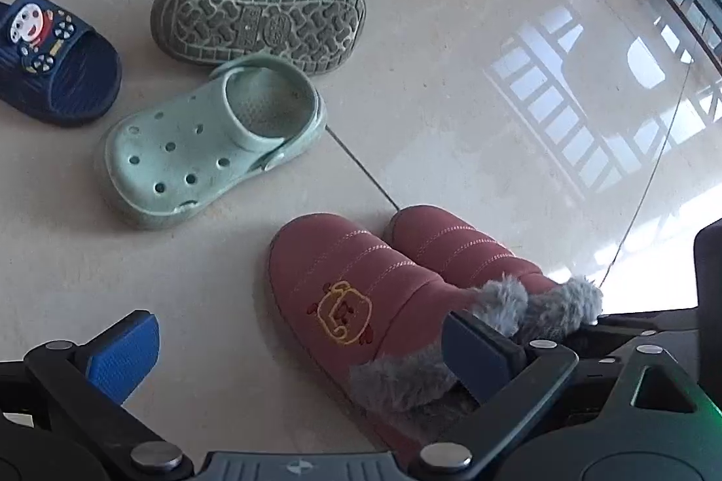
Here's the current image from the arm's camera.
**Question:** After a vertical flip of this frame, where would the upright green clog appear: right or left?
**Answer:** left

**Question:** To tow the upright green clog toward the nearer side edge of the picture, do you pull it left?
**Answer:** yes

